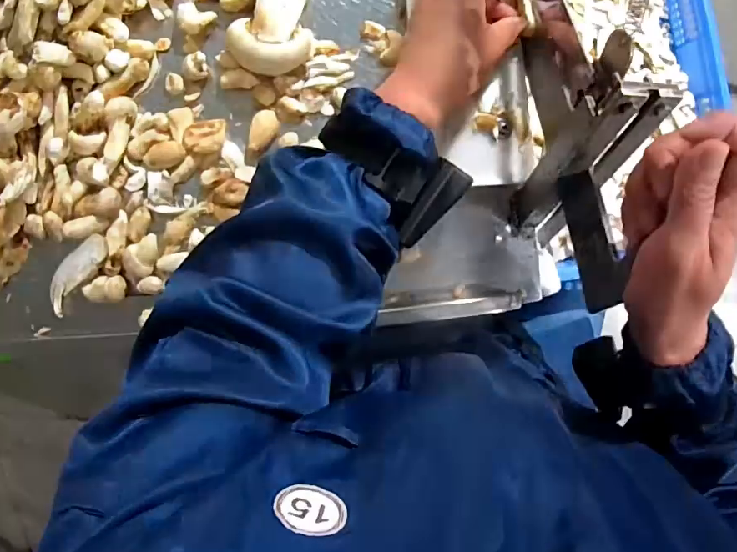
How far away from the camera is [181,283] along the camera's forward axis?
28.5cm

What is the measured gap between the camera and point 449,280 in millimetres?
427

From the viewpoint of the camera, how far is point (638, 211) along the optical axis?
25.0 cm

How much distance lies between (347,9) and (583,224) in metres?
0.264

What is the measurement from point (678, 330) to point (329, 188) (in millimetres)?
212

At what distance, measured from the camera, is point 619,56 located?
0.276m

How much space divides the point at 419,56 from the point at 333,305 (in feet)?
0.581

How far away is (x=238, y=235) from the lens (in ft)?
1.017

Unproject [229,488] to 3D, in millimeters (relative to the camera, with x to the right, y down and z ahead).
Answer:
(-62, 92, 204)

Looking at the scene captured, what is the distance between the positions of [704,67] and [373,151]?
0.626 meters

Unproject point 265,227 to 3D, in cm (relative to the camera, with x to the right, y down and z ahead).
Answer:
(-6.1, -2.8, 30.1)

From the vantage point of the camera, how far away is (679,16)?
63.7cm

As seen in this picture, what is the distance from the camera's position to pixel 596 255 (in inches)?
12.92

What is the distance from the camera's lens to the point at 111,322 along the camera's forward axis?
14.97 inches

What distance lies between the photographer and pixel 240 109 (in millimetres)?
397

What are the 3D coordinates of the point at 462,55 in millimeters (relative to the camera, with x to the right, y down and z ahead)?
(59, -146, 314)
